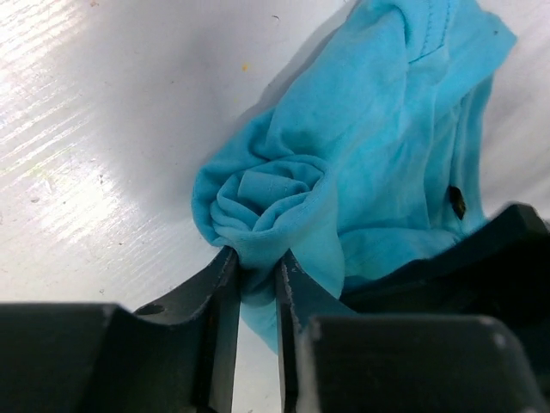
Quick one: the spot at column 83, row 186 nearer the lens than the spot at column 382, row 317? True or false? False.
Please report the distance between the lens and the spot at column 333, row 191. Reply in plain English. The spot at column 333, row 191 appears at a camera distance of 15.3 cm.
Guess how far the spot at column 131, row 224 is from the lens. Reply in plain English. The distance between the lens and the spot at column 131, row 224 is 15.3 cm.
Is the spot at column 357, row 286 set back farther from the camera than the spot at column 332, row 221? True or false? True.
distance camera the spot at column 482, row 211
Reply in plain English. The spot at column 482, row 211 is at a depth of 23.3 cm.
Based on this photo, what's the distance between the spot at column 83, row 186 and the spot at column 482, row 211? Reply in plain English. The actual distance between the spot at column 83, row 186 and the spot at column 482, row 211 is close to 24.3 cm.
